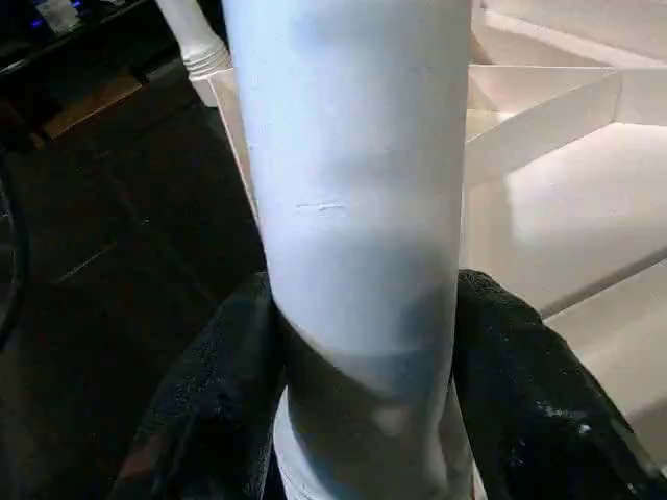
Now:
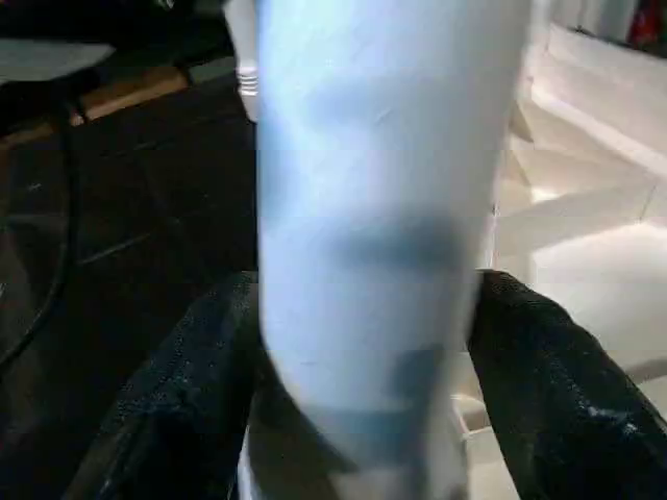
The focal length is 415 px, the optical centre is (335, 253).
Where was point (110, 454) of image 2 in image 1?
on the gripper
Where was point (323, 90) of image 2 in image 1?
out of view
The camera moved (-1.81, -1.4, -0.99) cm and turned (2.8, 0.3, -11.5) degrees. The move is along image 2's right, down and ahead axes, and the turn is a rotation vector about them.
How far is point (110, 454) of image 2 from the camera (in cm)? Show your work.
Match in image 1: it moves with the camera, so can't triangulate
Estimated depth ≈ 5.5 cm
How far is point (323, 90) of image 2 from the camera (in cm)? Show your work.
Match in image 1: out of view, so can't triangulate
Estimated depth ≈ 6.1 cm
